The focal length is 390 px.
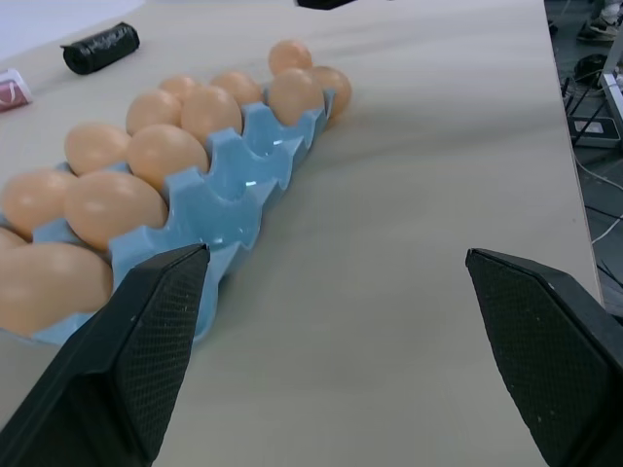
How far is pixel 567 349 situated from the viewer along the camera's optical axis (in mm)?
64

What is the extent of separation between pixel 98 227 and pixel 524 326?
0.168m

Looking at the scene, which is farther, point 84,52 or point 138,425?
point 84,52

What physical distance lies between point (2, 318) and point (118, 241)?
0.161 feet

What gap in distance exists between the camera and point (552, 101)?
29.5 centimetres

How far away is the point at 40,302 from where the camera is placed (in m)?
0.144

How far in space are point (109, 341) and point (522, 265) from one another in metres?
0.081

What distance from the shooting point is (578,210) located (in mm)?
207

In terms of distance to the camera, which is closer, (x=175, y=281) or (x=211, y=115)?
(x=175, y=281)

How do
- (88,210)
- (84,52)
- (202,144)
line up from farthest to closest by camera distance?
(84,52)
(202,144)
(88,210)

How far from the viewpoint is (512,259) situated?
8.8 centimetres

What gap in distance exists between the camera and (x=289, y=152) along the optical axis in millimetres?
230

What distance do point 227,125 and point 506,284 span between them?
0.202 meters

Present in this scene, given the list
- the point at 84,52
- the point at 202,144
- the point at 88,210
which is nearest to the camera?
the point at 88,210

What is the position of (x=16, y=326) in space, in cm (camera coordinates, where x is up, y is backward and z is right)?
(-3.5, -14.4, -11.2)

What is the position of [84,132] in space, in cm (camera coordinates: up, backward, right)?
(5.6, -20.7, -12.4)

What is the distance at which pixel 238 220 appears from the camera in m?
0.199

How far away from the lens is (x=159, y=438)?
70 millimetres

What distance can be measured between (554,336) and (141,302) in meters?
0.073

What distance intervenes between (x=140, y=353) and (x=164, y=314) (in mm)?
10

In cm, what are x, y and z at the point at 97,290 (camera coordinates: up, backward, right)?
(-2.3, -15.6, -8.7)

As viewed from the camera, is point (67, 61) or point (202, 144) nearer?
point (202, 144)

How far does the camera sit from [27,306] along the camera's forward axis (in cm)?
14.3
